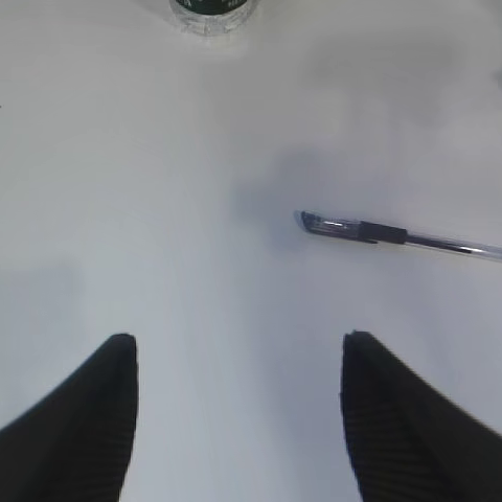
<question>I need the approach-axis distance from the fingertips to the bottle. (Unit: millimeters) Return JSON.</question>
<answer>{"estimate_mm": 269}</answer>
<question>how much do we translate the arm in the plane at right angles to the fingers to target the bottle
(Unit: millimeters) Return JSON. Use signs: + is left and up.</question>
<answer>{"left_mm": 17, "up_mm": 83}</answer>
<question>hmm, the pen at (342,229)... left of my hand or right? Return JSON.</question>
<answer>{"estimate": "right"}</answer>
<question>How far is the pen from me, looking through this camera? (Unit: millimeters) Return JSON.</question>
<answer>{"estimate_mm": 330}</answer>
